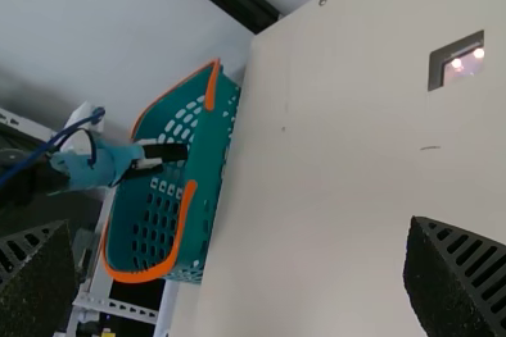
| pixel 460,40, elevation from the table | 0.000 m. |
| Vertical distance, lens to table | 0.403 m. |
